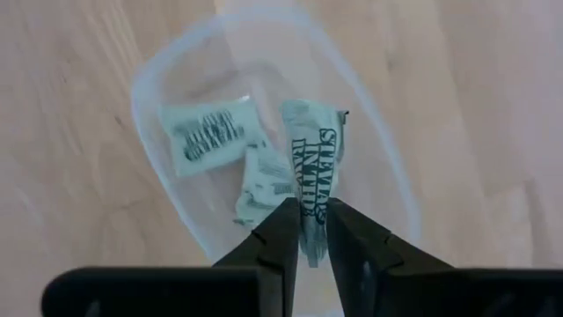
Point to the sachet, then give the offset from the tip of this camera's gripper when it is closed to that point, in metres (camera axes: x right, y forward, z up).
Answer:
[310,216], offset (-0.001, -0.007, -0.002)

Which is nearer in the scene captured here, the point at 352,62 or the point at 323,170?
the point at 323,170

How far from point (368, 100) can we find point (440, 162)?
0.071 metres

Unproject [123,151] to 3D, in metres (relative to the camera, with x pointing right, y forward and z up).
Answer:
(-0.090, 0.160, 0.004)

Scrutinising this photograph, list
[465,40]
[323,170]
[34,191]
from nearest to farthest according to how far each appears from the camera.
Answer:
[323,170] → [34,191] → [465,40]

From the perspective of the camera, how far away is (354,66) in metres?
0.187

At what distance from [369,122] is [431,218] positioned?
84mm

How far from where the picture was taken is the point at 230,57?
0.170 metres

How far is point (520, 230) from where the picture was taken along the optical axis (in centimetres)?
22.2

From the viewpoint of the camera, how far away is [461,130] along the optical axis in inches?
8.12

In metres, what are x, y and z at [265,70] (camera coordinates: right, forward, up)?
(-0.011, 0.174, 0.055)

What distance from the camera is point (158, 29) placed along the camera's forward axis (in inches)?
6.32

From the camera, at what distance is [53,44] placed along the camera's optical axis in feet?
0.492

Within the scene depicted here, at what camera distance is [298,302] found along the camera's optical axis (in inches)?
7.09

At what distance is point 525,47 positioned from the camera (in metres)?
0.214

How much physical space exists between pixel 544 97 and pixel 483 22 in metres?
0.079

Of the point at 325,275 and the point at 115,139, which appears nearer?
the point at 115,139

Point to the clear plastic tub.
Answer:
(155, 79)

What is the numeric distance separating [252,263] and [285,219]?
0.026 metres
